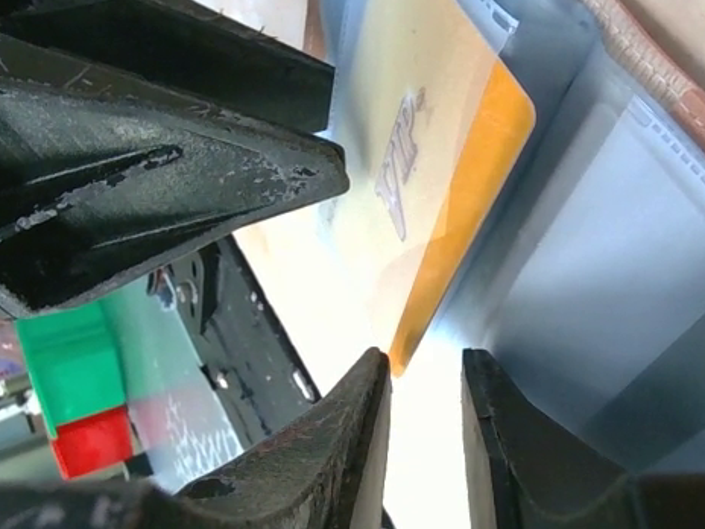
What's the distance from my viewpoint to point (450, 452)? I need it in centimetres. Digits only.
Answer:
19
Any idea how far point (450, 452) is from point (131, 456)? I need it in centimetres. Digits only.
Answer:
73
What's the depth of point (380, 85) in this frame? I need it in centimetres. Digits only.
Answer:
14
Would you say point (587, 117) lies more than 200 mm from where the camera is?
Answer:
Nope.
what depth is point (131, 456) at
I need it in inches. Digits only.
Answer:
33
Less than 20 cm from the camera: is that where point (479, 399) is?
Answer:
Yep.
